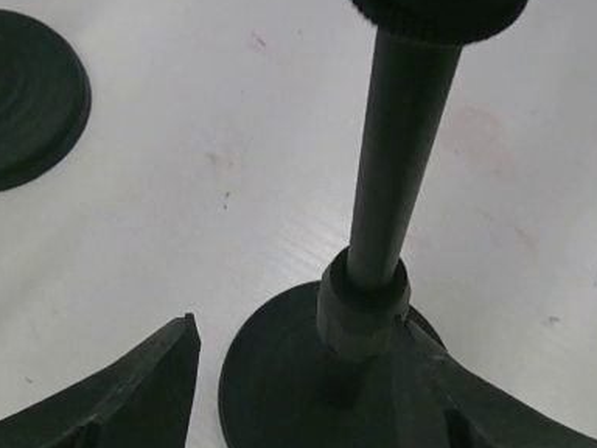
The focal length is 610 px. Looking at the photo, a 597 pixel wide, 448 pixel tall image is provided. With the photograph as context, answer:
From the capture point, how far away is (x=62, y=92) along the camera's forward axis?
1.088ft

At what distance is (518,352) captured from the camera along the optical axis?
30.0 centimetres

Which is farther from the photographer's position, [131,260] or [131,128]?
[131,128]

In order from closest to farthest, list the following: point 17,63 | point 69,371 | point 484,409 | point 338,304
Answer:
point 484,409 < point 338,304 < point 69,371 < point 17,63

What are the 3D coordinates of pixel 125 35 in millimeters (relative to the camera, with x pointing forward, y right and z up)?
(364, -101, 110)

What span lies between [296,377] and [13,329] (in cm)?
13.6

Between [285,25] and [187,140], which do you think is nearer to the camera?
[187,140]

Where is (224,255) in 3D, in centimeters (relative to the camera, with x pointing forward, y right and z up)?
(31.1, -3.7, -1.6)

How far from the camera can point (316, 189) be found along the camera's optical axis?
1.084 feet

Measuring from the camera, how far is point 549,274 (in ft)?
1.047

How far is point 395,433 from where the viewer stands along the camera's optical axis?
10.53 inches

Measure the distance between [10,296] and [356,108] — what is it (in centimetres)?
20.9

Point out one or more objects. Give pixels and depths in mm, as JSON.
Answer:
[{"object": "black stand", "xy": [397, 143], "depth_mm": 114}]

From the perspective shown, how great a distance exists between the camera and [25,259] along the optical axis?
0.303m

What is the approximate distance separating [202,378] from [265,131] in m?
0.140

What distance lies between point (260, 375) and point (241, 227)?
8.0 centimetres

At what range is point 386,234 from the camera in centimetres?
14.1

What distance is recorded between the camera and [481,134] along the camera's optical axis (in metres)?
0.353
